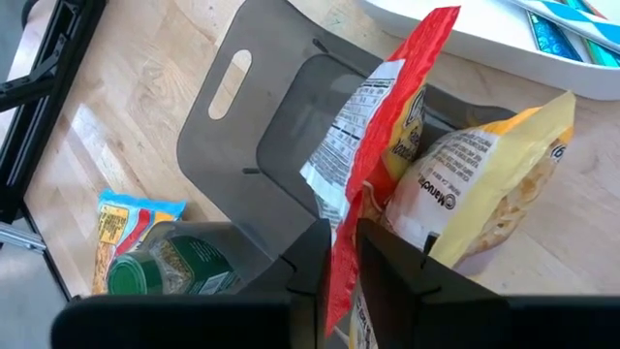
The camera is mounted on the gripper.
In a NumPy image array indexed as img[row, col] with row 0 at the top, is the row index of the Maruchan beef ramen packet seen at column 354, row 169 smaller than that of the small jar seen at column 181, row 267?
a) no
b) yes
b
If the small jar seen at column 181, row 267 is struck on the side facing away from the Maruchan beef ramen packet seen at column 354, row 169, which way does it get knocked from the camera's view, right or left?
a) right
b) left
a
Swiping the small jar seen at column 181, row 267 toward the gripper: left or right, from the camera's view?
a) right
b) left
a
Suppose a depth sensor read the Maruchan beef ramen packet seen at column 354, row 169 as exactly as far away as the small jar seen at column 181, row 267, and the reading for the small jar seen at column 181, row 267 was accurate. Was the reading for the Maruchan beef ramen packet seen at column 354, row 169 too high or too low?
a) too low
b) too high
b
